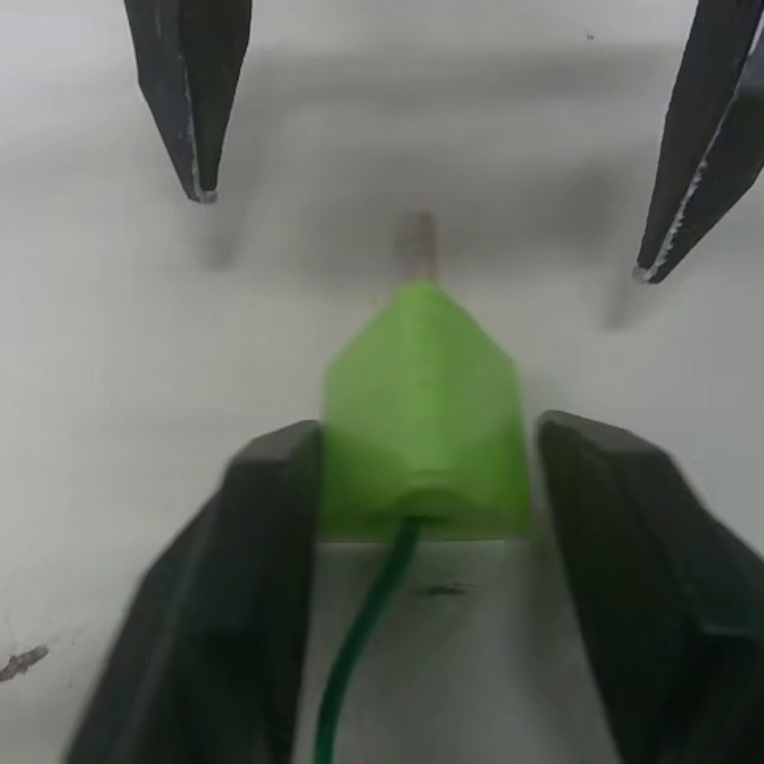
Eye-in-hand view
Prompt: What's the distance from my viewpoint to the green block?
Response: roughly 81 millimetres

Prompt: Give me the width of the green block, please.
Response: roughly 31 millimetres

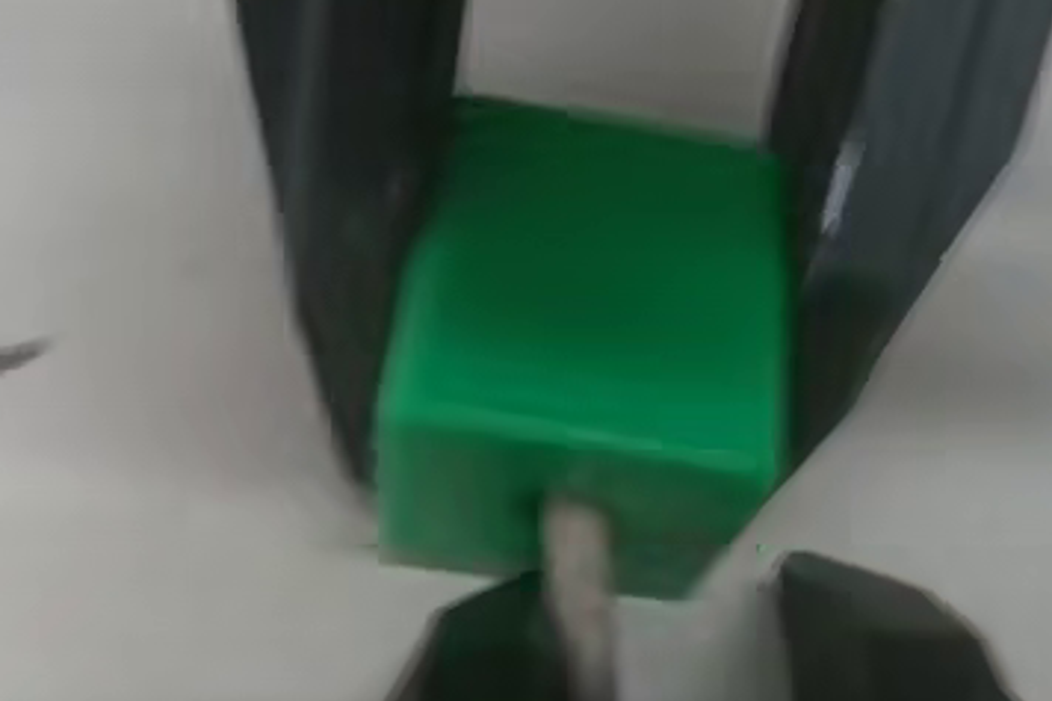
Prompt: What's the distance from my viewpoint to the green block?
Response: roughly 84 millimetres

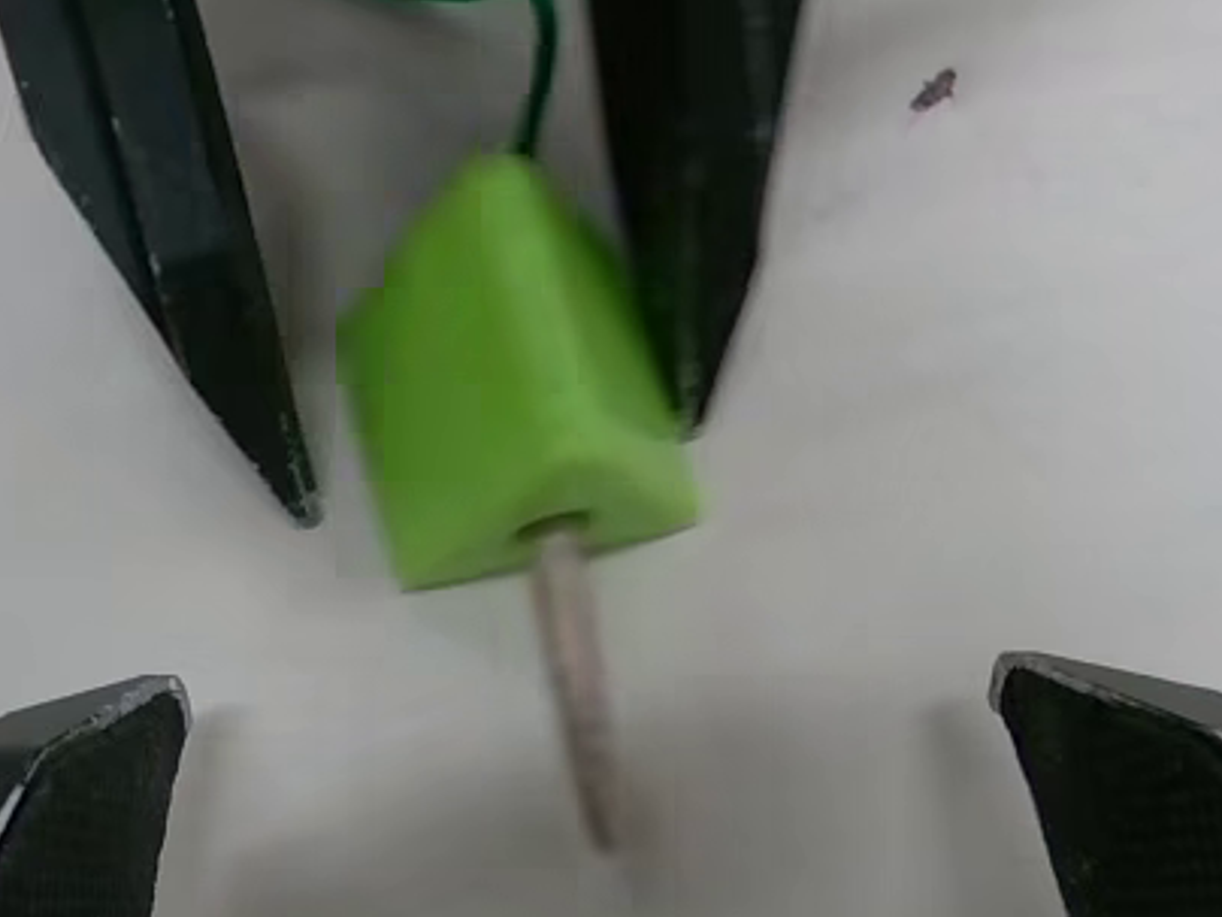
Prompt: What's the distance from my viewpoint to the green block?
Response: roughly 100 millimetres

